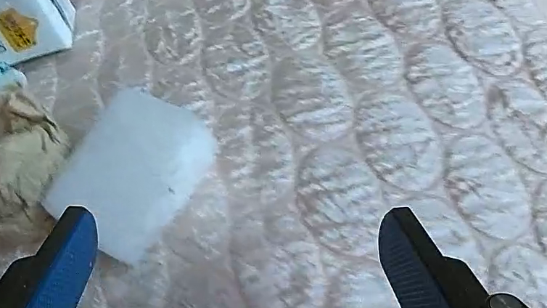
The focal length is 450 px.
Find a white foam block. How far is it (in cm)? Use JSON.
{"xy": [132, 179], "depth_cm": 14.7}
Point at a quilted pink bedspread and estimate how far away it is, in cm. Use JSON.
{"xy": [372, 33], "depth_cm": 19.3}
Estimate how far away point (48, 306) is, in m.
0.081
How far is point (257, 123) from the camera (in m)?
0.182
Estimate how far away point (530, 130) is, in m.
0.148
